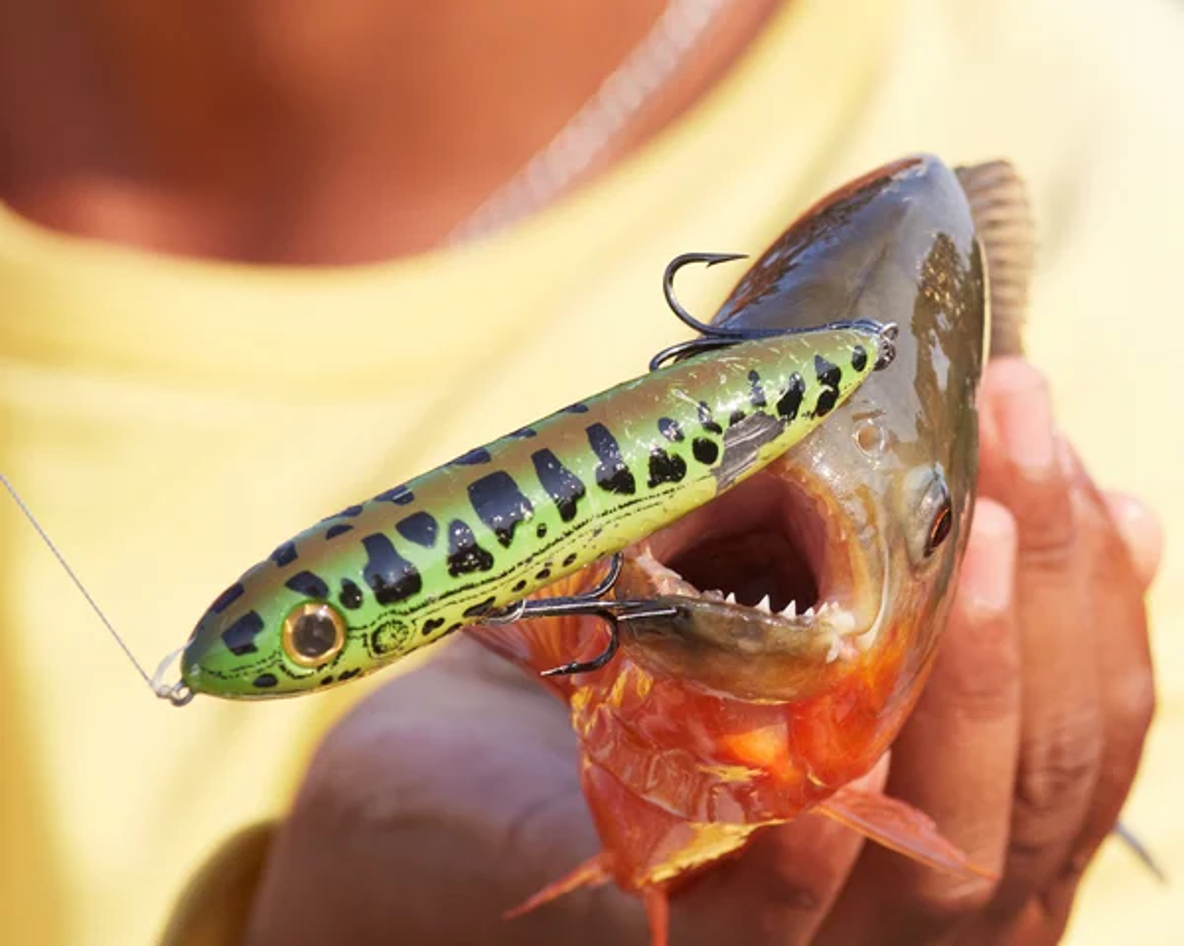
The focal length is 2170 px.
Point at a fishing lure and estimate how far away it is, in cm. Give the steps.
Position in the image: (525, 510)
Opposite edges: (170, 694), (892, 326)
Size in pixels = √((892 - 170)² + (694 - 326)²) = 810 px
True size ≈ 11.5 cm
Depth = focal length · true size / size in pixels = 2170 · 11.5 / 810 = 30.8 cm
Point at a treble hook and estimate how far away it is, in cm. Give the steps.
Position in the image: (742, 334)
Opposite edges: (667, 305), (894, 340)
Size in pixels = √((894 - 667)² + (340 - 305)²) = 230 px
True size ≈ 3.6 cm
Depth = focal length · true size / size in pixels = 2170 · 3.6 / 230 = 34.0 cm
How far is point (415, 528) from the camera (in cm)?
30.0
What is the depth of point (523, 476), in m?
0.31
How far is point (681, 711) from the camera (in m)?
0.35
